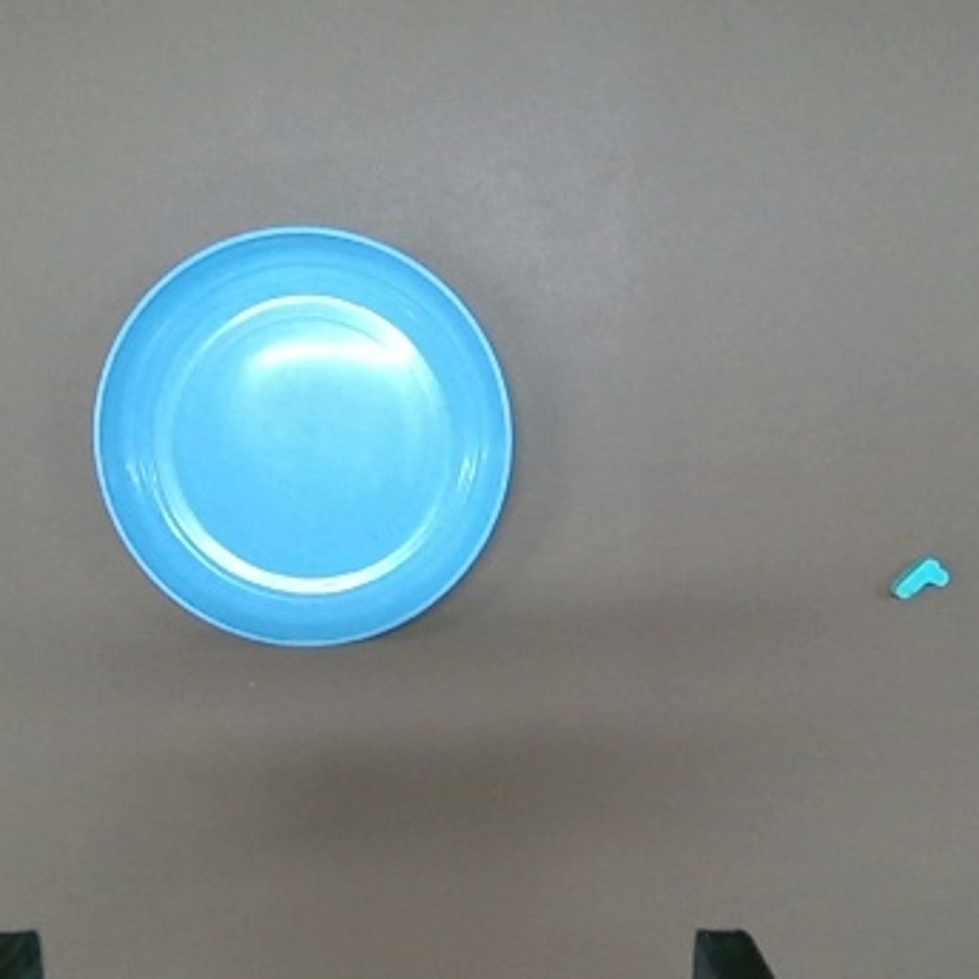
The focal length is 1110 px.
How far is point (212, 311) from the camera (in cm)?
52.9
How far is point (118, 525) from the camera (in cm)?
52.6
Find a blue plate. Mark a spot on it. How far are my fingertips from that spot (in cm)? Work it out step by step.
Where the fingertips would meet: pixel (372, 955), depth ≈ 16.4 cm
Blue plate: pixel (305, 439), depth ≈ 54.1 cm
Ahead = object depth − fingertip depth = 54.1 − 16.4 = 37.7 cm
Right of the fingertips ≈ -5.6 cm
Down from the fingertips ≈ -11.1 cm
Straight-line distance = √(ahead² + right² + down²) = √(37.7² + (-5.6)² + (-11.1)²) = 39.7 cm
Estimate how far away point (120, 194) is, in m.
0.532
